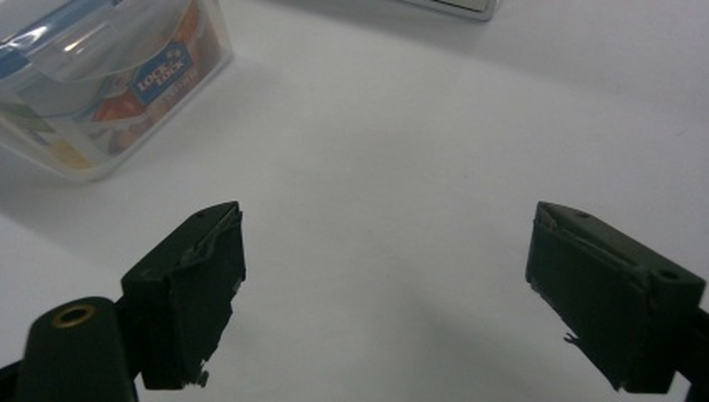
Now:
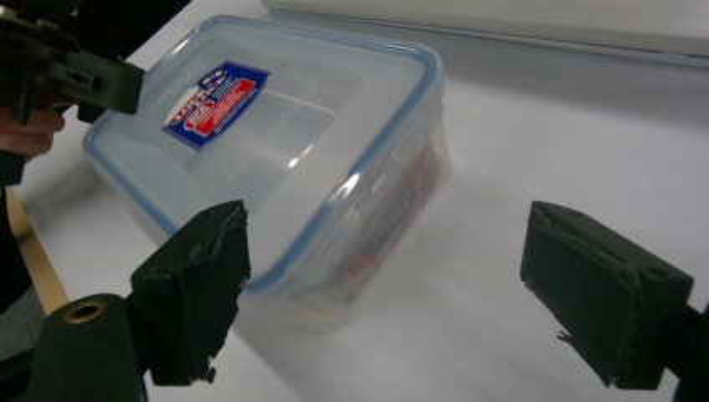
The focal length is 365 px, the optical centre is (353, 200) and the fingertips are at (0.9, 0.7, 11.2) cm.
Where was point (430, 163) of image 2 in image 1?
[207, 32]
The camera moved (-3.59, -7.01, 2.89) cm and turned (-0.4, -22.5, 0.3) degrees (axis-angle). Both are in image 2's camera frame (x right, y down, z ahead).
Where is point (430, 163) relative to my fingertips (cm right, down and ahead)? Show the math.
Same point in image 1: (207, 32)
Lens distortion: small
Without the rotation = (207, 32) rotated by (0.4, 22.5, -0.3) degrees = (356, 41)
Shift in y = 41 - 163 = -122 px
Pixels from centre = 41 - 200 = -159 px
Depth = (focal length * move down - pixels from centre * move ahead) / shift = (365 * (-7.01) - (-159) * 2.89) / (-122) = (-2558.65 - (-459.51)) / (-122) = -2099.14 / (-122) = 17.2 cm
Right of the camera = (x - centre x) * depth / focal length = (430 - 353) * 17.2 / 365 = 3.6 cm
Down from the camera = (y - centre y) * depth / focal length = (163 - 200) * 17.2 / 365 = -1.7 cm
From the fingertips = (right, down, depth) - fingertips = (3.6, -1.7, 17.2) - (0.9, 0.7, 11.2) = (2.7, -2.4, 6.0) cm
Between the fingers? no
